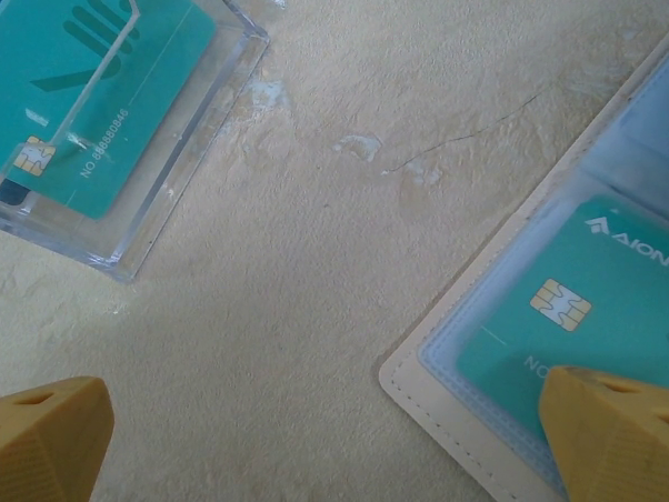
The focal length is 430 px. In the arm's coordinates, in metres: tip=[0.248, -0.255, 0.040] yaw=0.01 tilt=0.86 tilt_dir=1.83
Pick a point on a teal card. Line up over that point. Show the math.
Teal card: at (39, 49)
Going straight down, the gripper lands at: (348, 392)
Gap right in the image ≈ -0.085 m
Gap up in the image ≈ 0.099 m
Image right, in the arm's axes = (cos(yaw), sin(yaw)) = (cos(0.01), sin(0.01)) = (1.000, 0.010)
Image up, in the arm's axes = (-sin(yaw), cos(yaw)) = (-0.010, 1.000)
Move = gap right · image right + gap up · image up = -0.085 · (1.000, 0.010) + 0.099 · (-0.010, 1.000) = (-0.086, 0.098) m
Target = tip + move = (0.248, -0.255) + (-0.086, 0.098) = (0.162, -0.157) m
Distance to move = √((-0.086)² + 0.098²) = 0.130 m
Lined up before moving (within 0.02 m)? 0.130 ≥ 0.02, so no
